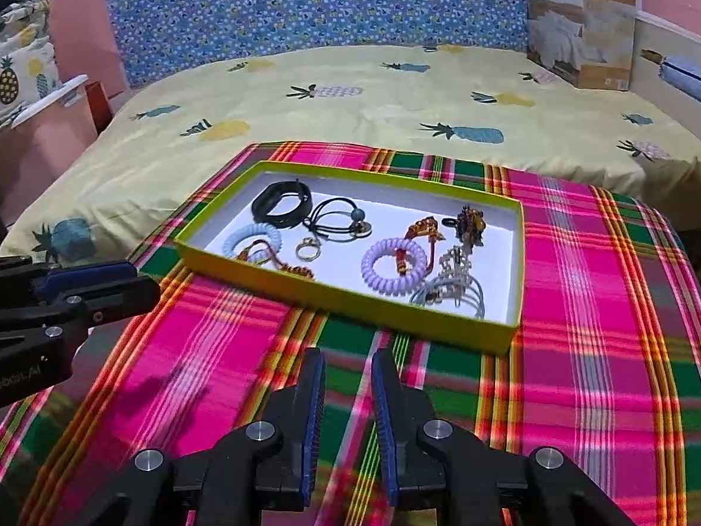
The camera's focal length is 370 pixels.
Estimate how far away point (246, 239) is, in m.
0.34
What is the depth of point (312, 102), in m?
0.83
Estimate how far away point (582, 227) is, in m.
0.32
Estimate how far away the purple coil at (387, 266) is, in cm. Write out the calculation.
Actual span ≈ 5.3 cm
Edge pixels: (361, 266), (426, 266)
Apparent span = 426 - 361 = 65 px
Distance from the camera = focal length · actual span / apparent span = 370 · 5.3 / 65 = 30.2 cm
